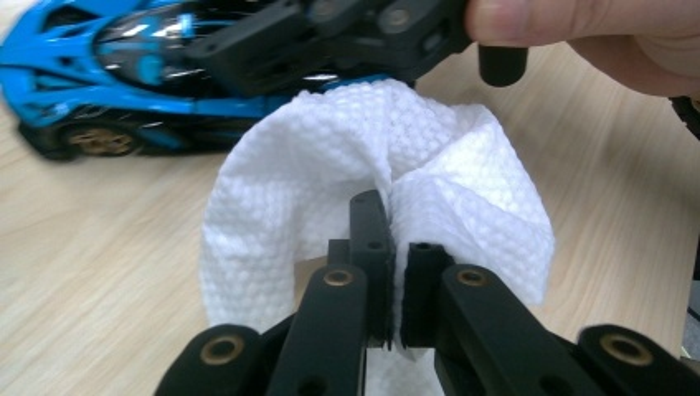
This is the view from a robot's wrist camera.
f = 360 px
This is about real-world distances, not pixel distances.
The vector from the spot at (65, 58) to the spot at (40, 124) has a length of 26 millimeters.
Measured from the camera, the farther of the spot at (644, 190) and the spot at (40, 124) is the spot at (644, 190).
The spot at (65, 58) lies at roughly 119 millimeters from the camera.
